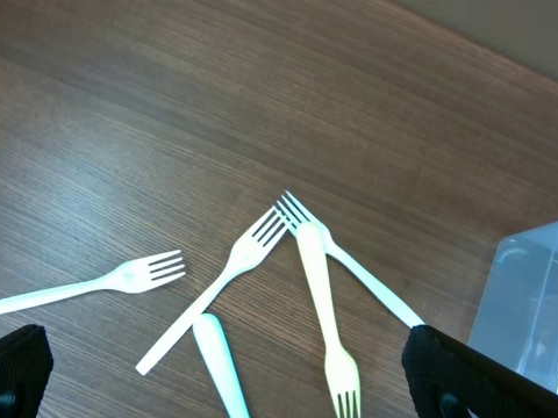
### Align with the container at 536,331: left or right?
Right.

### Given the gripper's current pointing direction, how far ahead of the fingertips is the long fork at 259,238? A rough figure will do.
213 mm.

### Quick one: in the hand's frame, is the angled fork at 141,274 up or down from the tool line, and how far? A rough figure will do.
111 mm down.

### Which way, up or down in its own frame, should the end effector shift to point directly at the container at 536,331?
Down.

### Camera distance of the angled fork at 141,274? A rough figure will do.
309 mm.

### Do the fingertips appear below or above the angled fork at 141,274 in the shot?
Below.

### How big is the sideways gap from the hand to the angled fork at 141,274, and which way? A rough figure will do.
73 mm left.

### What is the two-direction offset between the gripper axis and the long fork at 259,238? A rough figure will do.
26 mm right and 95 mm down.

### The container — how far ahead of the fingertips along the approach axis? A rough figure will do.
127 mm.

